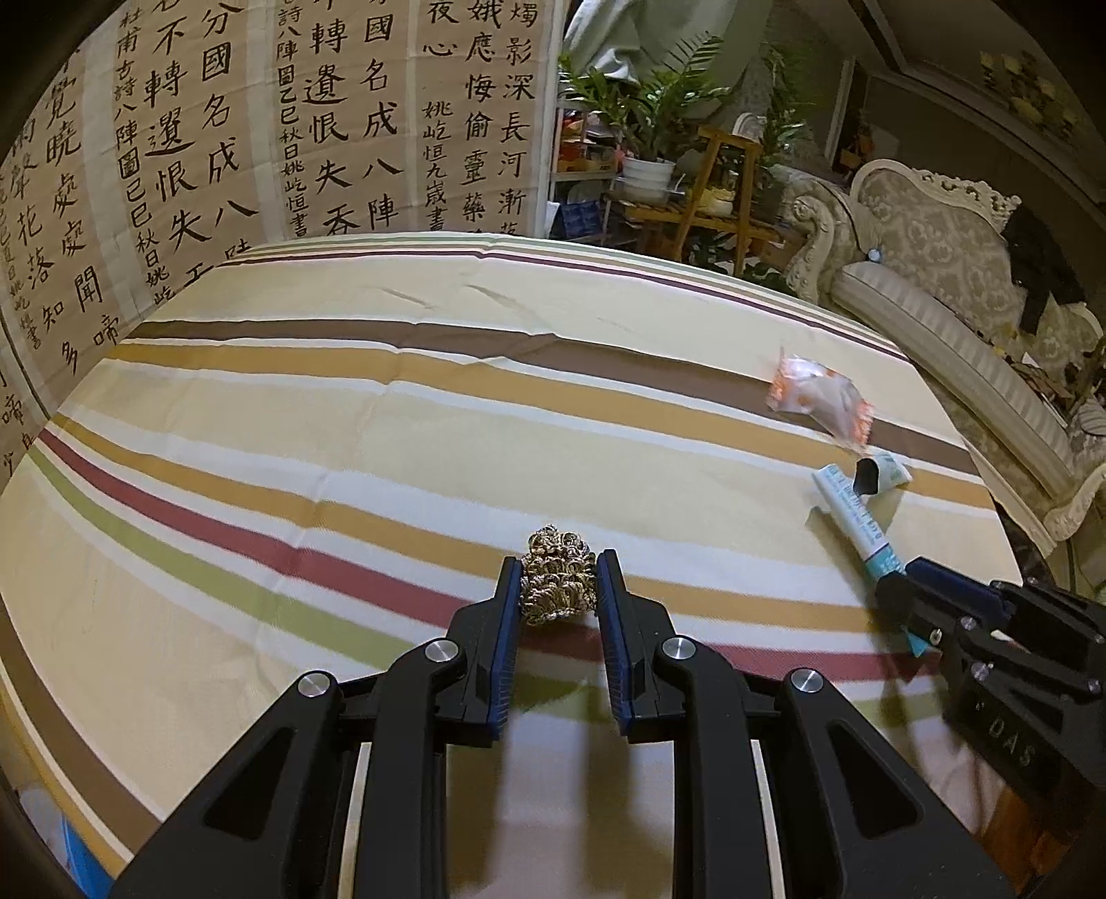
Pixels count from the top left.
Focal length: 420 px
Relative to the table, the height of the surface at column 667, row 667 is 5.3cm.
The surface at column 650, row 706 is 5.4cm above the table.
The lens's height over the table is 12.9cm.
